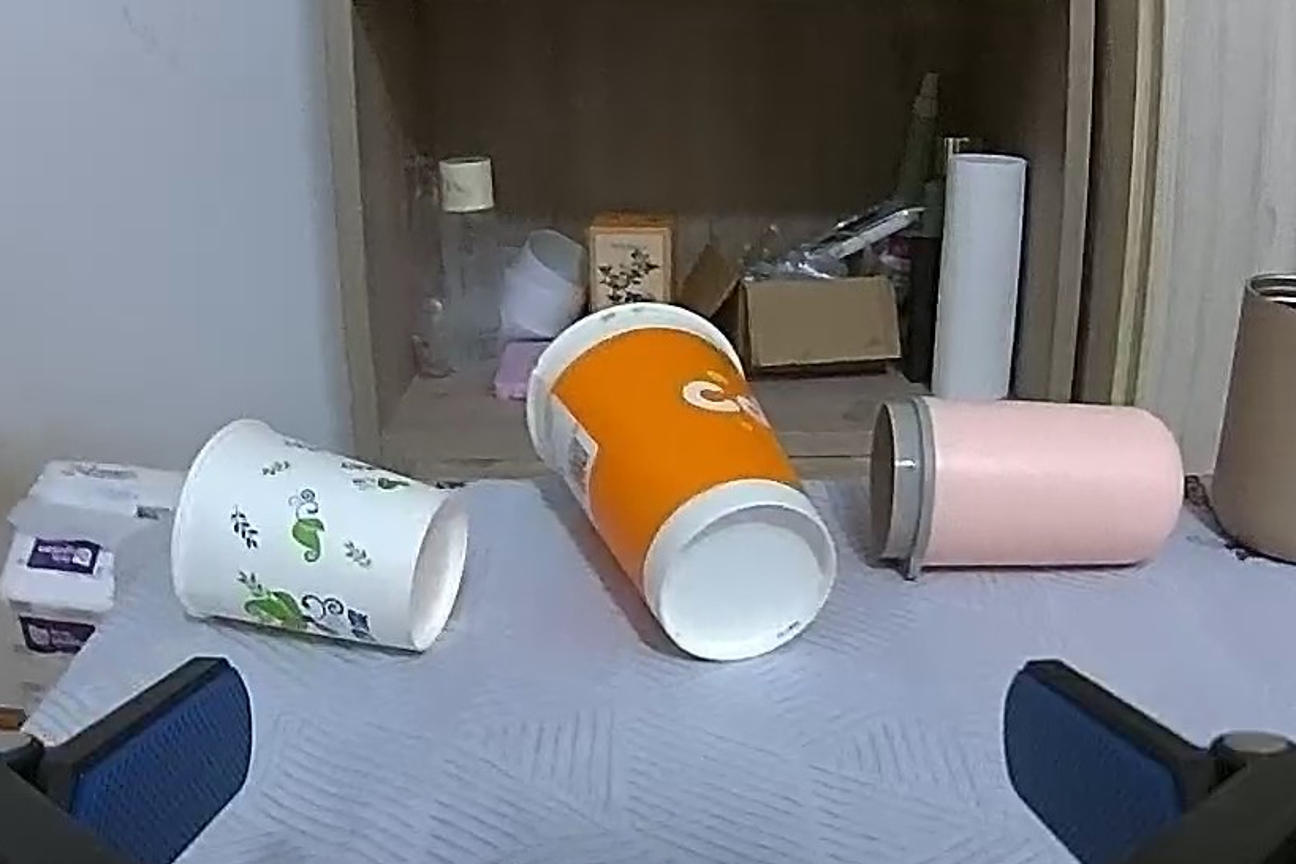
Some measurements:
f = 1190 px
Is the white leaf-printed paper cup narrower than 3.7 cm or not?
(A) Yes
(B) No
(B) No
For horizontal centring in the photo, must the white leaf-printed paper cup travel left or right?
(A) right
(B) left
(A) right
